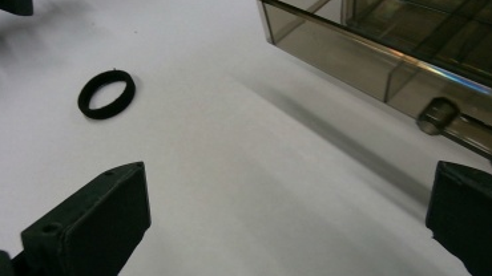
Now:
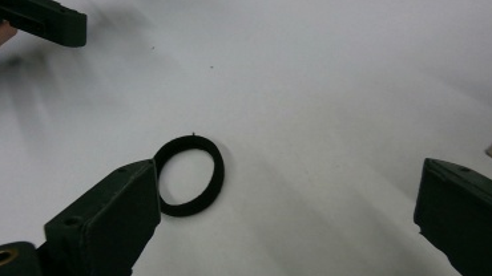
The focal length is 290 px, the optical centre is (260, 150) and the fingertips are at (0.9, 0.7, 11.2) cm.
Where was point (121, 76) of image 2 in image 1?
[66, 44]
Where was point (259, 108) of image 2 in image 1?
[165, 52]
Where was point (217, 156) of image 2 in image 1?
[129, 80]
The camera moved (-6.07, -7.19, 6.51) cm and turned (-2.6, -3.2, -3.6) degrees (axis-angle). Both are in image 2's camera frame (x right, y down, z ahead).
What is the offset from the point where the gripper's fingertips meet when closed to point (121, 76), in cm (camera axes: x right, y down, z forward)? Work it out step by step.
Same point in image 1: (66, 44)
Lens distortion: small
Without the rotation = (66, 44) rotated by (2.6, 3.2, 3.6) degrees = (93, 21)
Parallax in y = 21 - 76 = -55 px
Pixels from centre = 21 - 150 = -129 px
Depth = (focal length * move down - pixels from centre * move ahead) / parallax = (290 * (-7.19) - (-129) * 6.51) / (-55) = (-2085.1 - (-839.79)) / (-55) = -1245.31 / (-55) = 22.6 cm
Right of the camera = (x - centre x) * depth / focal length = (121 - 260) * 22.6 / 290 = -10.8 cm
Down from the camera = (y - centre y) * depth / focal length = (76 - 150) * 22.6 / 290 = -5.8 cm
From the fingertips = (right, down, depth) - fingertips = (-10.8, -5.8, 22.6) - (0.9, 0.7, 11.2) = (-11.7, -6.5, 11.4) cm
Between the fingers? no
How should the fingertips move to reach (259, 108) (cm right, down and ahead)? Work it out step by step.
Same point in image 1: (165, 52)
Lens distortion: small
Without the rotation = (165, 52) rotated by (2.6, 3.2, 3.6) degrees = (188, 34)
Parallax in y = 34 - 108 = -74 px
Pixels from centre = 34 - 150 = -116 px
Depth = (focal length * move down - pixels from centre * move ahead) / parallax = (290 * (-7.19) - (-116) * 6.51) / (-74) = (-2085.1 - (-755.16)) / (-74) = -1329.94 / (-74) = 18.0 cm
Right of the camera = (x - centre x) * depth / focal length = (259 - 260) * 18.0 / 290 = -0.1 cm
Down from the camera = (y - centre y) * depth / focal length = (108 - 150) * 18.0 / 290 = -2.6 cm
From the fingertips = (right, down, depth) - fingertips = (-0.1, -2.6, 18.0) - (0.9, 0.7, 11.2) = (-1.0, -3.3, 6.8) cm
Between the fingers? no
